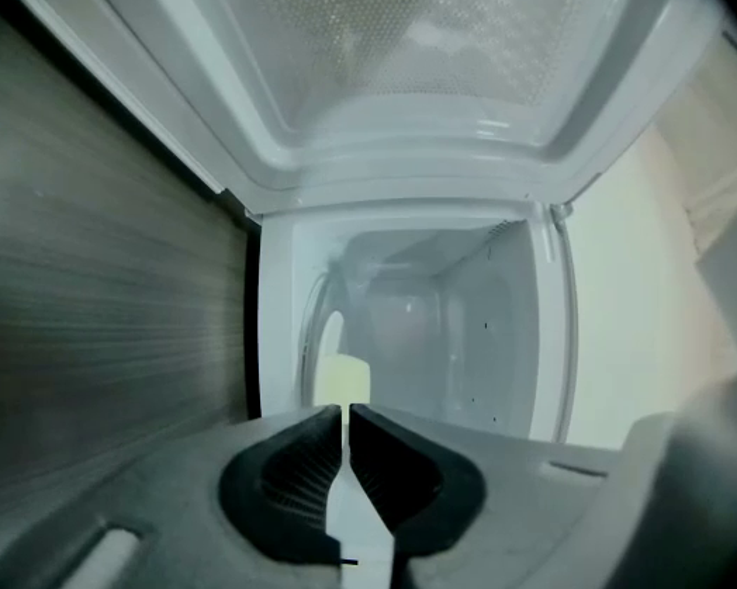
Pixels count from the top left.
Compared with the surface at column 242, row 194, the dish at column 315, row 335 is farther from the lens by 51 mm.
Compared with the surface at column 228, row 295, the surface at column 380, row 286 is farther from the lens by 282 mm.
Compared with the surface at column 497, row 215, the surface at column 500, row 281 is farther from the lens by 52 mm.
The z-distance from the camera to the surface at column 533, row 197 is 123 mm.
The distance from the surface at column 459, row 246 to the dish at column 315, row 335 is 198 mm.
The surface at column 459, row 246 lies at roughly 250 mm from the camera.
The vector from the surface at column 380, row 286 to the surface at column 242, row 194 has a length of 321 mm.
